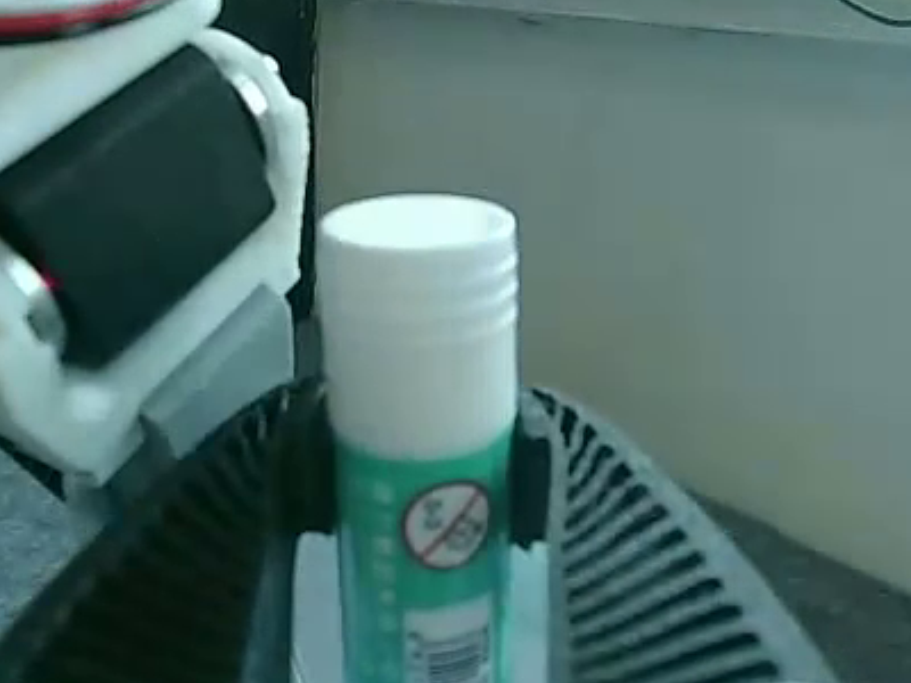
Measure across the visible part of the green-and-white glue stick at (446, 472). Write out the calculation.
Physical span ≈ 2.0 cm
Edges: (335, 472), (509, 472)
Span in the image = 509 - 335 = 174 px
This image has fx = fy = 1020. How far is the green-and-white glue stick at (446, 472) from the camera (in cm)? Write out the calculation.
Depth = focal length * physical span / span in the image = 1020 * 2.0 / 174 = 11.7 cm
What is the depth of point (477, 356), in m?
0.11
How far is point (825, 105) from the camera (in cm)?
44.1
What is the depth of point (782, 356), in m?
0.47
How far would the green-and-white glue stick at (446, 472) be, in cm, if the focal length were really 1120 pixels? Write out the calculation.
Depth = focal length * physical span / span in the image = 1120 * 2.0 / 174 = 12.9 cm
